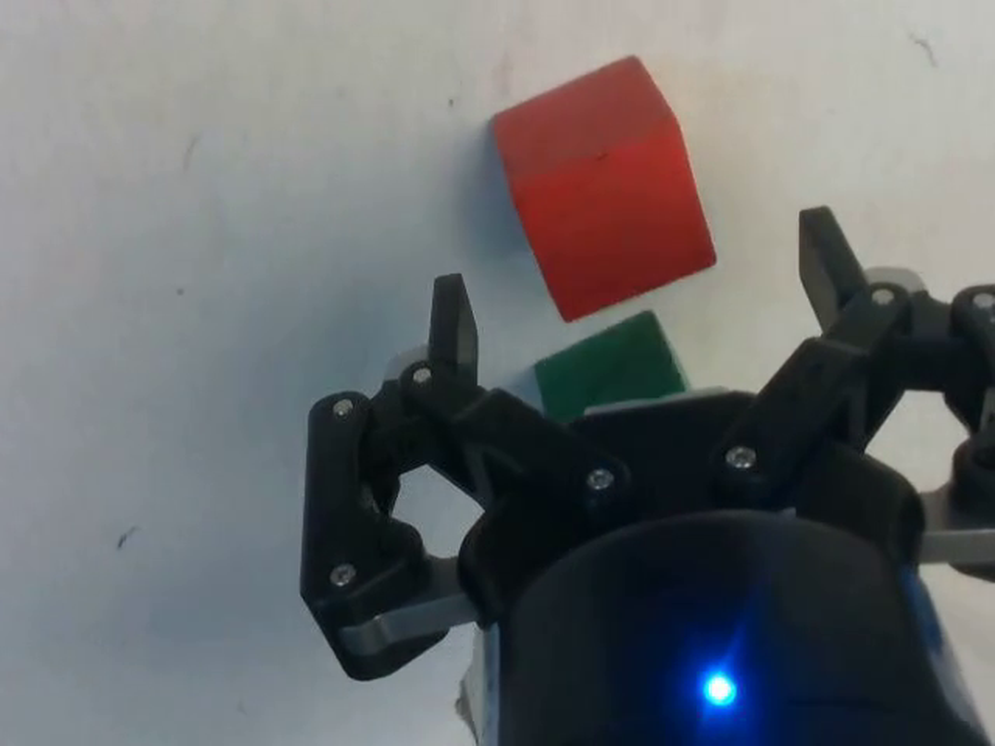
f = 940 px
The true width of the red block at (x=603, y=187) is 4.8 centimeters.
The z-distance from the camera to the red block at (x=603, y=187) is 25.5 centimeters.
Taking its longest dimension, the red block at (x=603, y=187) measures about 6.8 centimeters.
